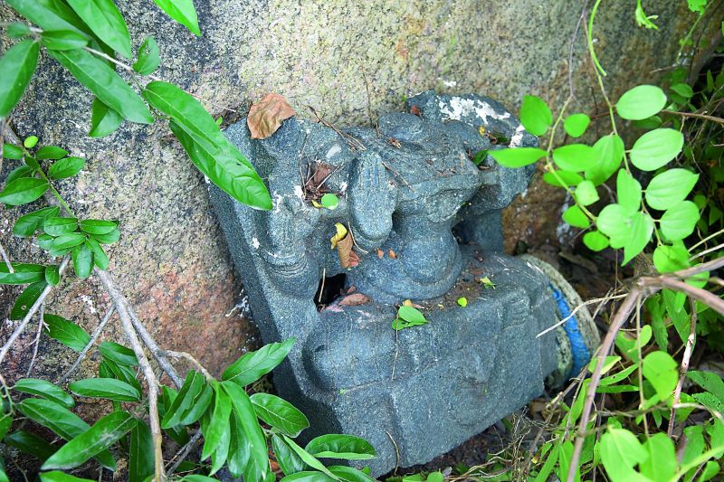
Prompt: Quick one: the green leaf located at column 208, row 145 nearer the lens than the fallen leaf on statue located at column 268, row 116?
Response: yes

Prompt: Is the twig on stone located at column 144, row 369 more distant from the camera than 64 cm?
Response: yes

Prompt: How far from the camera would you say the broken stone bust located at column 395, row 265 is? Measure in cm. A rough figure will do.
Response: Estimated at 130 cm.

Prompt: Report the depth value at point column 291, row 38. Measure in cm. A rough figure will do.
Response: Estimated at 126 cm.

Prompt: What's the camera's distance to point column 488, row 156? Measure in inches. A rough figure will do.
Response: The camera is 52 in from point column 488, row 156.

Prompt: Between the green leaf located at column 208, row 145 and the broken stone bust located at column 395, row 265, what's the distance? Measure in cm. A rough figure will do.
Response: Roughly 36 cm in a straight line.

